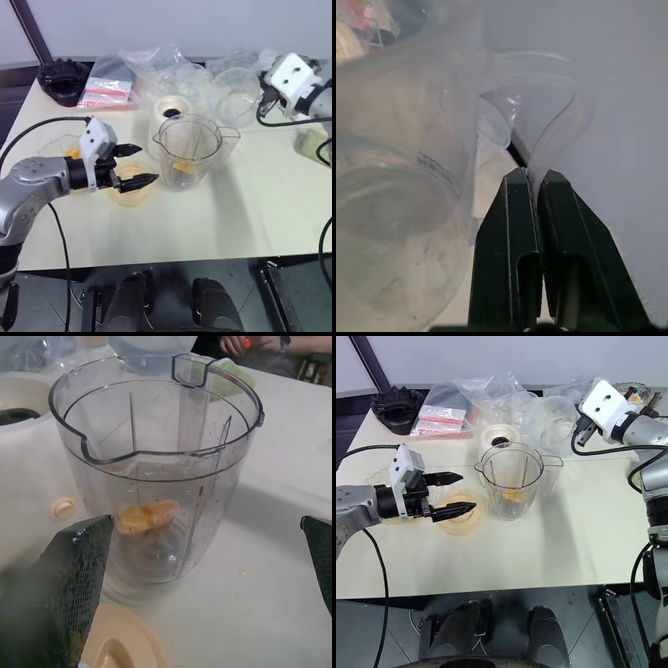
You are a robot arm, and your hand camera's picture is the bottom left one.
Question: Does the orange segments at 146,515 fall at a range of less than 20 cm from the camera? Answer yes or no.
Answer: Yes.

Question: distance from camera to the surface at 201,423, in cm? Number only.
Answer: 22.8

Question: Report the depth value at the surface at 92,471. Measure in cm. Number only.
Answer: 13.9

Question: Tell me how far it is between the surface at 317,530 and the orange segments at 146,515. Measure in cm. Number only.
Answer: 10.0

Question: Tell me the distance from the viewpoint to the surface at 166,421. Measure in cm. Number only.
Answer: 24.0

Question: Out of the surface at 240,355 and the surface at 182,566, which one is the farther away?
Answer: surface at 240,355

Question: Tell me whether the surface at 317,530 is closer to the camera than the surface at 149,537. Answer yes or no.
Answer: Yes.

